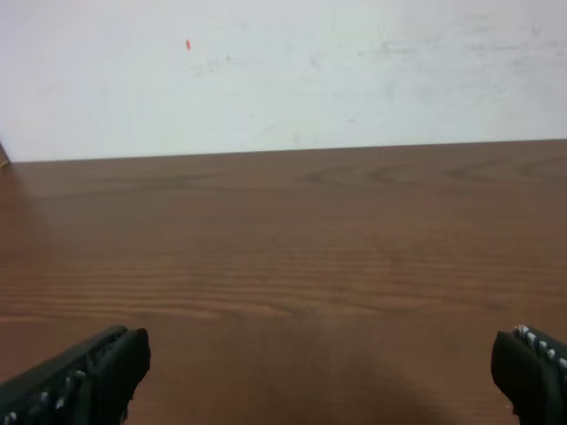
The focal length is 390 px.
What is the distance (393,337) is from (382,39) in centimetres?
41.4

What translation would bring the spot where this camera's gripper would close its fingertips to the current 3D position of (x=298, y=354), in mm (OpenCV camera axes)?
(3, 75, 198)

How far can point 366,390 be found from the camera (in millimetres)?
260

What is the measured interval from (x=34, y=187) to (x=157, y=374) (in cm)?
45.1

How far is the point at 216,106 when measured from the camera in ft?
1.997

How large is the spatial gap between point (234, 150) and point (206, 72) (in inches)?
4.95

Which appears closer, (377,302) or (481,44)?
(377,302)

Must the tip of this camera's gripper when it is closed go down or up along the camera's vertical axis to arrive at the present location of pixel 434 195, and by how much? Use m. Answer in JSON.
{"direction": "up", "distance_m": 0.055}

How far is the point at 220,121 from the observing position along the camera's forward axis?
61.9 cm

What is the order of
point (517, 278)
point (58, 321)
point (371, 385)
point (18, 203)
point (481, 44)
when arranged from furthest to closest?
point (18, 203)
point (481, 44)
point (58, 321)
point (517, 278)
point (371, 385)

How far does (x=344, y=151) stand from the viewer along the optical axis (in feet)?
1.955

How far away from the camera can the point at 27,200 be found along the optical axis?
22.64 inches

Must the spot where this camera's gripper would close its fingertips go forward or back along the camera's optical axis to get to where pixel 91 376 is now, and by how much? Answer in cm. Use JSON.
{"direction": "back", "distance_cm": 1.9}

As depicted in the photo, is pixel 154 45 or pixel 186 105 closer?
pixel 154 45

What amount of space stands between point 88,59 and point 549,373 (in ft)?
2.251

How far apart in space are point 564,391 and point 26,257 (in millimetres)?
508

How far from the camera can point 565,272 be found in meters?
0.325

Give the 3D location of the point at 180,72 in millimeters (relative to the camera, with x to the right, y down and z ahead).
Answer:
(-153, -209, 591)

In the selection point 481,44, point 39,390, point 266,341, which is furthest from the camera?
point 481,44

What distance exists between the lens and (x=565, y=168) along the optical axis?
478 mm

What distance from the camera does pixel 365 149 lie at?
0.596 meters

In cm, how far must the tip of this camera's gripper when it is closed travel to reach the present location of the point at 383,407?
18.9

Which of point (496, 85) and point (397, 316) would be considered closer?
point (397, 316)

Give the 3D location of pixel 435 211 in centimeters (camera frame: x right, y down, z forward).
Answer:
(17.6, -0.1, 43.0)

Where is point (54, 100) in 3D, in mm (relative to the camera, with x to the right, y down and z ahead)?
(-360, -177, 645)

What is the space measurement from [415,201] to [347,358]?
0.238m

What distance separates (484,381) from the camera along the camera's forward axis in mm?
251
